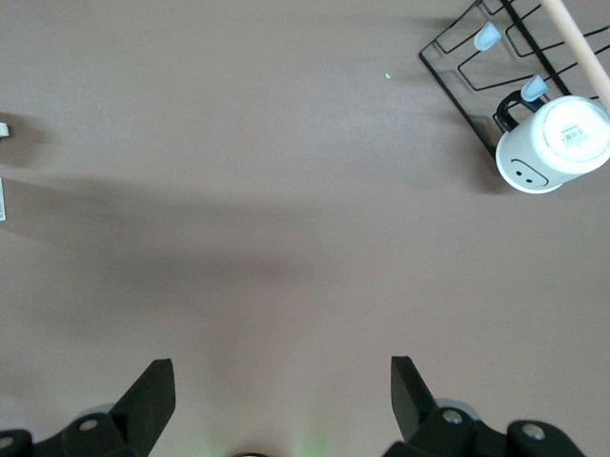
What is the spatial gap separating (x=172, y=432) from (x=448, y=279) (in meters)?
0.560

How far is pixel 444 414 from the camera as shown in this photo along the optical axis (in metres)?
0.104

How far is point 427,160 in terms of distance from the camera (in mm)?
552

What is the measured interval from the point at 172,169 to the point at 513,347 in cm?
62.1

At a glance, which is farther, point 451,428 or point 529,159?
point 529,159

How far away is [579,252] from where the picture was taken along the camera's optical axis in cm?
56.7

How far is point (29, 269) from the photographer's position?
61.7 centimetres

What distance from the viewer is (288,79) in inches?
21.17

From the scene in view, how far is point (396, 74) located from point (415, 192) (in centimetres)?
17.4

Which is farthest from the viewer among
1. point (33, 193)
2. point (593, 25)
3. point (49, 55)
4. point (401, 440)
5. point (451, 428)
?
point (401, 440)

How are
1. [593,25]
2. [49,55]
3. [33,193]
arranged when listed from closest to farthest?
[593,25] < [49,55] < [33,193]

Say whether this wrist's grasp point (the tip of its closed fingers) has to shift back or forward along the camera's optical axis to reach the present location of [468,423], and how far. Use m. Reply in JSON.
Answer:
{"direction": "back", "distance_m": 0.063}

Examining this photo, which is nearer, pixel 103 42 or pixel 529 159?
pixel 529 159

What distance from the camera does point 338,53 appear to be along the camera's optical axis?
1.730ft

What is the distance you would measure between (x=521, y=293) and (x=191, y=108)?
23.31 inches

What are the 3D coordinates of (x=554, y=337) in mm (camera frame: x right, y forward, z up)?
(403, 596, -176)

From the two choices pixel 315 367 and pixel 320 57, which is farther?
pixel 315 367

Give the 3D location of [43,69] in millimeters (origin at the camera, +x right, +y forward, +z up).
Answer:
(-398, 550, 243)

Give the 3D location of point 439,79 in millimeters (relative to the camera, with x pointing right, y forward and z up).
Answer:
(190, 525, 216)

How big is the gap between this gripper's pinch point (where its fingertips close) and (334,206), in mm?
423

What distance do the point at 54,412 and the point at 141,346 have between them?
0.223 meters

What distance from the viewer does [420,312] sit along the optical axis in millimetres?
600

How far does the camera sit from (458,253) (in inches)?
22.74

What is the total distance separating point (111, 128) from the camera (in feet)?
1.851

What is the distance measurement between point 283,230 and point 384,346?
0.842 feet

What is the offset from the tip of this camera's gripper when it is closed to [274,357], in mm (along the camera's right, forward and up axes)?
(-44, 465, -158)

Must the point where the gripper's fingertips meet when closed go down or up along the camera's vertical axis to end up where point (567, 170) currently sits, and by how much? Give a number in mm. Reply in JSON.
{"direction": "up", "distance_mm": 122}
